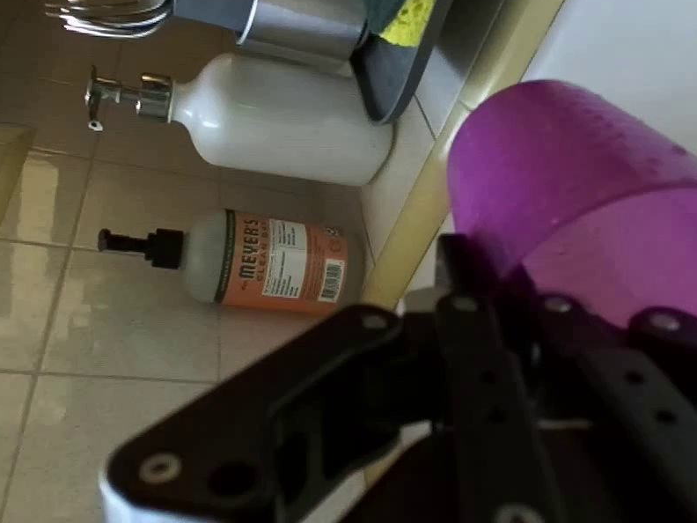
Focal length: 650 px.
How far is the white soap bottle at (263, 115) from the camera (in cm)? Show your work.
Actual size ≈ 20.6 cm
Endpoints: (86, 89), (395, 135)
Apparent size = √((395 - 86)² + (135 - 89)²) = 312 px
Depth = focal length × actual size / apparent size = 650 × 20.6 / 312 = 42.9 cm
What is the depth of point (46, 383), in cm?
40.2
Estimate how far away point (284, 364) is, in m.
0.107
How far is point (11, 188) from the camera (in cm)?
50.9
